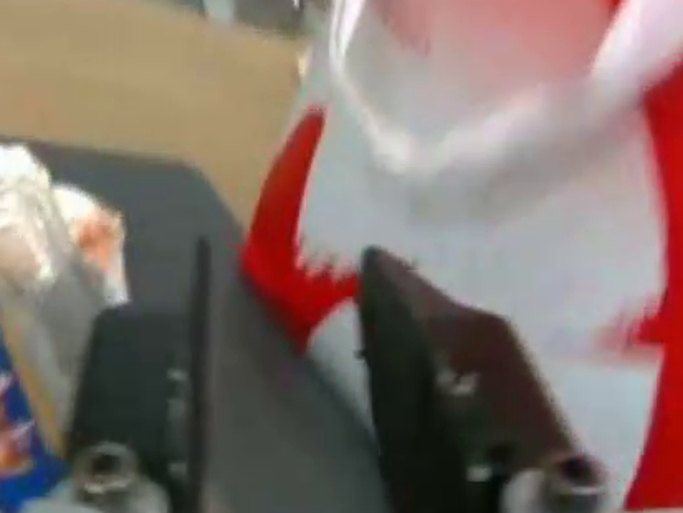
Query: Need to know the nearer one: the point at (x=483, y=432) or the point at (x=105, y=282). Answer in a sentence.
Result: Of the point at (x=483, y=432) and the point at (x=105, y=282), the shallower in depth is the point at (x=483, y=432).
Query: Need to know the nearer one: the point at (x=0, y=159) or the point at (x=558, y=371). Answer in a sentence.
Result: Of the point at (x=0, y=159) and the point at (x=558, y=371), the shallower in depth is the point at (x=558, y=371).
Query: Need to know the nearer one: the point at (x=672, y=222) or the point at (x=541, y=449). Answer in a sentence.
Result: Of the point at (x=672, y=222) and the point at (x=541, y=449), the shallower in depth is the point at (x=541, y=449).
Query: How much distance lies between the point at (x=672, y=222) and the point at (x=105, y=282), point to point? (Unit: meters) Answer in a sentence.
Result: Measured point to point, the point at (x=672, y=222) and the point at (x=105, y=282) are 0.213 meters apart.
